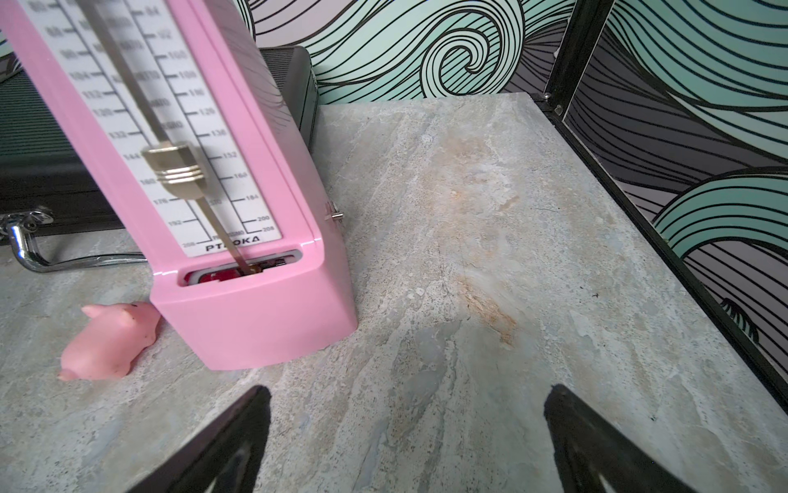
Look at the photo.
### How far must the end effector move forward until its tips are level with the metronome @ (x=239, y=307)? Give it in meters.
0.057 m ahead.

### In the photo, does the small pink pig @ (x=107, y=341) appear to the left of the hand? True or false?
true

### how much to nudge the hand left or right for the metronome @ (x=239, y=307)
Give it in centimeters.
About 8.9 cm to the left.

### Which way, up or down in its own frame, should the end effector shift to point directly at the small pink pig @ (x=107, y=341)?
Move down.

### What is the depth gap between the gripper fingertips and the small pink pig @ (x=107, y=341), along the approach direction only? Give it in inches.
Still 2.3 in.

